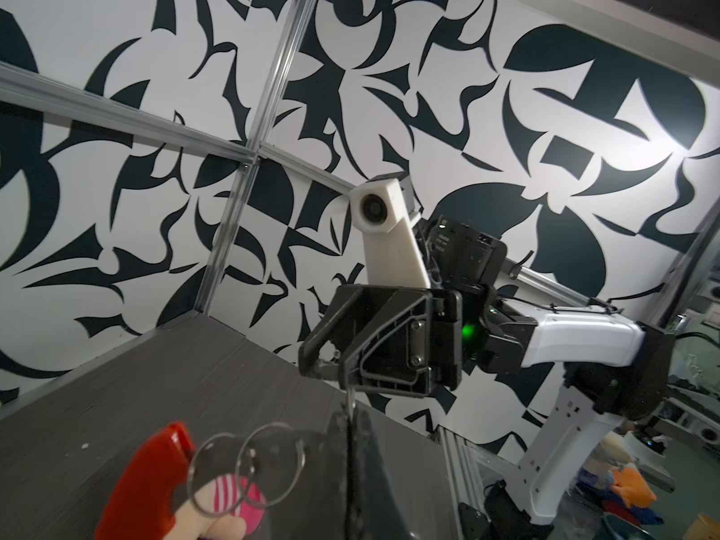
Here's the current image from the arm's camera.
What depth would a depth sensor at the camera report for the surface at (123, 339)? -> The surface at (123, 339) has a depth from the camera of 61.7 cm.
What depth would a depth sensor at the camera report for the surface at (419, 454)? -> The surface at (419, 454) has a depth from the camera of 71.3 cm.
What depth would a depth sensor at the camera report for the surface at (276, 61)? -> The surface at (276, 61) has a depth from the camera of 70.1 cm.
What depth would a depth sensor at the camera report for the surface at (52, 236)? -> The surface at (52, 236) has a depth from the camera of 40.1 cm.
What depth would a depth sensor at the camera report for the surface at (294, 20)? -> The surface at (294, 20) has a depth from the camera of 68.5 cm.
